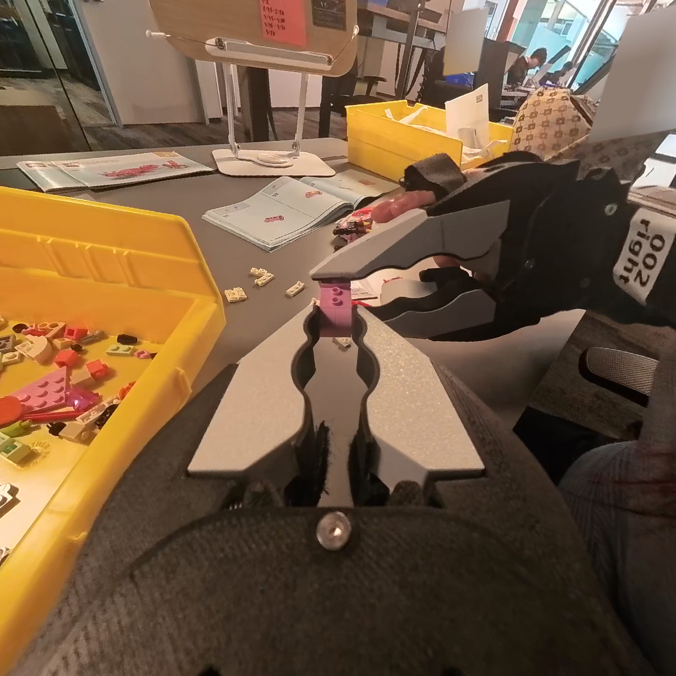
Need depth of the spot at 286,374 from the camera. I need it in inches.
3.5 inches
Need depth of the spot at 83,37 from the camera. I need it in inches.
100.9 inches
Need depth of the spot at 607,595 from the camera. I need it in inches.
6.7 inches
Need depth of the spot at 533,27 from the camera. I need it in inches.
174.9 inches
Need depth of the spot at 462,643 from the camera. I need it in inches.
1.5 inches
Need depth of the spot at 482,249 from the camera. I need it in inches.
5.7 inches
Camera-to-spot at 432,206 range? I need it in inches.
5.2 inches
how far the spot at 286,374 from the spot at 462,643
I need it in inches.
2.7 inches
